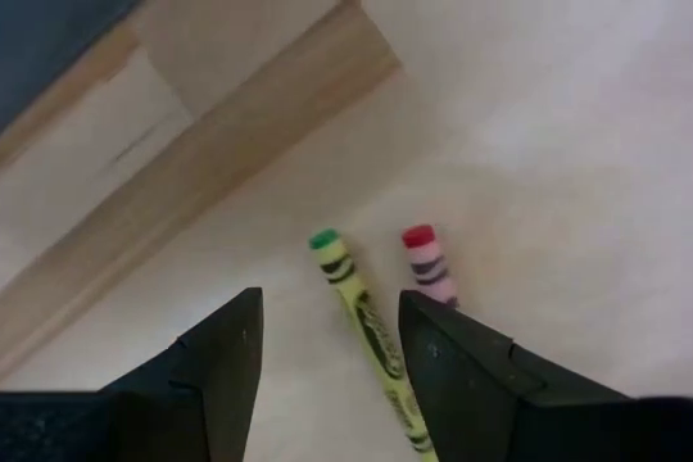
Q1. sideways and vertical correction to aim the gripper at the yellow-green crayon at (367, 322)? Answer in mm. Roughly is fine.
A1. right 11 and down 9

Q2. What distance separates the yellow-green crayon at (367, 322) from the camera? Answer in mm. Roughly is fine.
A2. 119

